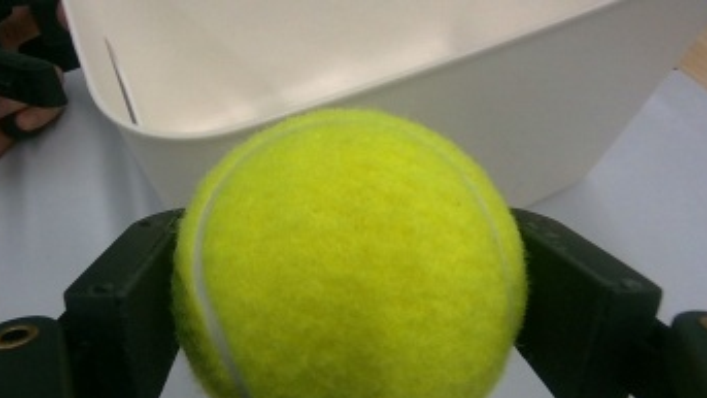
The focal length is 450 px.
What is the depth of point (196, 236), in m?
0.081
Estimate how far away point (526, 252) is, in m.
0.091
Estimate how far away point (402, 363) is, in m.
0.073
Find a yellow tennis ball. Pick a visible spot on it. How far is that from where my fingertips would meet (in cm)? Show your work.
Where the fingertips would meet: at (343, 273), depth: about 11.2 cm
Yellow tennis ball: at (351, 283), depth: about 7.1 cm
Ahead = object depth - fingertip depth = 7.1 - 11.2 = -4.1 cm
Right of the fingertips: about -0.2 cm
Down from the fingertips: about -0.1 cm
Distance = sqrt(ahead^2 + right^2 + down^2) = sqrt((-4.1)^2 + (-0.2)^2 + (-0.1)^2) = 4.1 cm
